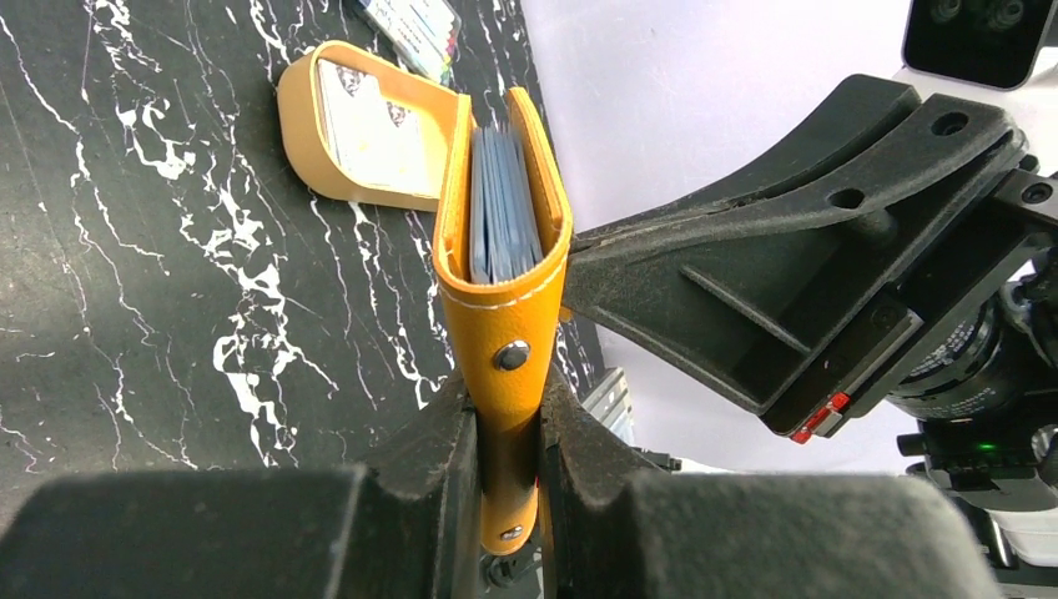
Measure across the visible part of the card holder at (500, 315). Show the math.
Physical span ≈ 2.0 cm
Edges: (444, 313), (555, 327)
Apparent span = sqrt((555 - 444)^2 + (327 - 313)^2) = 112 px
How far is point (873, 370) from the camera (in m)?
0.154
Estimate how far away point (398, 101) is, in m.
0.456
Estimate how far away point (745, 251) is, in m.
0.146
